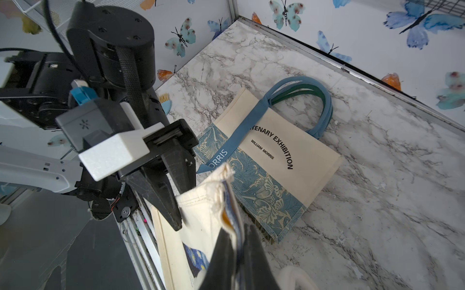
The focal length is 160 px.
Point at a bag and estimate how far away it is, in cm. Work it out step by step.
Position in the image: (283, 164)
Endpoints: (231, 102), (324, 186)
Apparent size = √((324 - 231)² + (186 - 102)²) = 125 px
True size ≈ 34.3 cm
Depth = focal length × true size / apparent size = 160 × 34.3 / 125 = 43.9 cm
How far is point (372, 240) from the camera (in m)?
0.351
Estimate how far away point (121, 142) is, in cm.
10.4
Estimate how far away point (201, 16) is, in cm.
68.2
